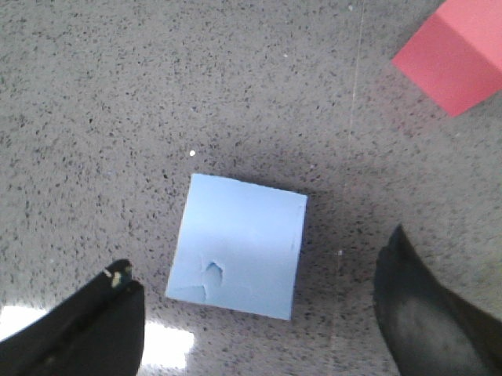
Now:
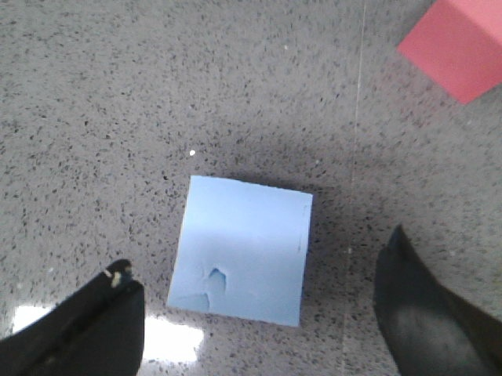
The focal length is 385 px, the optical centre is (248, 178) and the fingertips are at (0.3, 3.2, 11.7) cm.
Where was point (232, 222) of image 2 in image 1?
[229, 219]
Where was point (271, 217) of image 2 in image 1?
[266, 215]
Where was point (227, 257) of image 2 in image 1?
[223, 252]
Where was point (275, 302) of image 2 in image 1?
[269, 296]
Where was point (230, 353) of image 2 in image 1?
[222, 348]
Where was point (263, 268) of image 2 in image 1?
[258, 263]
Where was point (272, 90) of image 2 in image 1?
[271, 96]
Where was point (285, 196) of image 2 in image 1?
[280, 196]
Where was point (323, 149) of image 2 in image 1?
[318, 154]
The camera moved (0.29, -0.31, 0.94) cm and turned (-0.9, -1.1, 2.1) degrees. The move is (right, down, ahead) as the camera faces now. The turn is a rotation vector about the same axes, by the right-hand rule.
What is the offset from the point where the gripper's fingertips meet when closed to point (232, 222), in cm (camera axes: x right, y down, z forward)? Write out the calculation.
Match in image 1: (229, 219)
Lens distortion: small
Corrected for the turn = (229, 219) rotated by (0.9, 1.1, -2.1) degrees = (238, 213)
Parallax in y = 213 − 222 = -9 px, too small to triangulate
Depth by eye ≈ 18.1 cm
Right of the camera = (x − centre x) × depth / focal length = (232 − 248) × 18.1 / 385 = -0.8 cm
Down from the camera = (y − centre y) × depth / focal length = (222 − 178) × 18.1 / 385 = 2.1 cm
Offset = (right, down, depth) − fingertips = (-0.8, 2.1, 18.1) − (0.3, 3.2, 11.7) = (-1.1, -1.1, 6.4) cm
Would the fingertips close on that exact spot? no
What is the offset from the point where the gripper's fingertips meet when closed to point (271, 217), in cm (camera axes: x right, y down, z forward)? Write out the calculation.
Match in image 1: (266, 215)
Lens distortion: small
Corrected for the turn = (266, 215) rotated by (0.9, 1.1, -2.1) degrees = (275, 208)
Parallax in y = 208 − 217 = -9 px, too small to triangulate
Depth by eye ≈ 18.3 cm
Right of the camera = (x − centre x) × depth / focal length = (271 − 248) × 18.3 / 385 = 1.1 cm
Down from the camera = (y − centre y) × depth / focal length = (217 − 178) × 18.3 / 385 = 1.9 cm
Offset = (right, down, depth) − fingertips = (1.1, 1.9, 18.3) − (0.3, 3.2, 11.7) = (0.8, -1.3, 6.6) cm
Would the fingertips close on that exact spot? no
